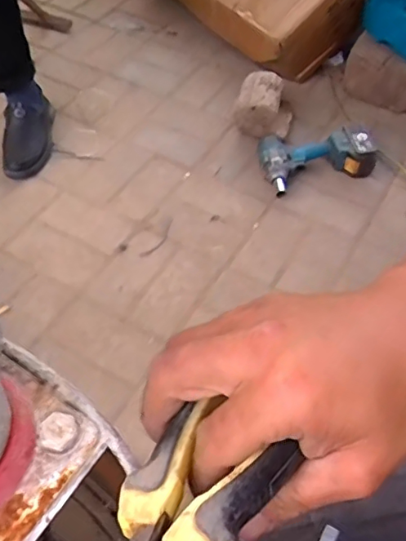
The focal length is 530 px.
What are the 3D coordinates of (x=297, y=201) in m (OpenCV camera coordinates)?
(0.193, -0.140, 1.079)

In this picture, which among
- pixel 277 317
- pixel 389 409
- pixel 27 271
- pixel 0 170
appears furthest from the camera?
pixel 0 170

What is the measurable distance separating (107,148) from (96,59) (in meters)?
0.33

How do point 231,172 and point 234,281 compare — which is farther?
point 231,172

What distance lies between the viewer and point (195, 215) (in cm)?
109.4

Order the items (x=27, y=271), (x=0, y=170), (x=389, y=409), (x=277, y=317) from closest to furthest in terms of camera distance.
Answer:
1. (x=389, y=409)
2. (x=277, y=317)
3. (x=27, y=271)
4. (x=0, y=170)

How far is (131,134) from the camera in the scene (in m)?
1.23

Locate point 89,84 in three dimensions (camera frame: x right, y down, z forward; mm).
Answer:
(-279, -458, 1315)

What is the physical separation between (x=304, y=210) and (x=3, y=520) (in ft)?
3.06

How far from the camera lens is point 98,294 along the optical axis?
975mm

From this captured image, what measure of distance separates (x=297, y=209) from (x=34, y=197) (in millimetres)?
536

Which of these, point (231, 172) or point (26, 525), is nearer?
point (26, 525)

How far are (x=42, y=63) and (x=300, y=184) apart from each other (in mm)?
752

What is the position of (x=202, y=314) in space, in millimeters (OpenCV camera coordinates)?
(-1, 81, 981)

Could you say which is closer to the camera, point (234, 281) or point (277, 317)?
point (277, 317)

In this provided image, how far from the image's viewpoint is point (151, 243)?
104.6 cm

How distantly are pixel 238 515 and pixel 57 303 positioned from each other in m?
0.81

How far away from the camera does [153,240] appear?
1.05m

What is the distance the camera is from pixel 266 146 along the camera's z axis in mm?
1135

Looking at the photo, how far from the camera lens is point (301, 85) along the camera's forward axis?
1.29 m

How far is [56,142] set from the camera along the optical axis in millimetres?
1192

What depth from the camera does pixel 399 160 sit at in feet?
3.79

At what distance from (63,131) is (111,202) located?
232mm
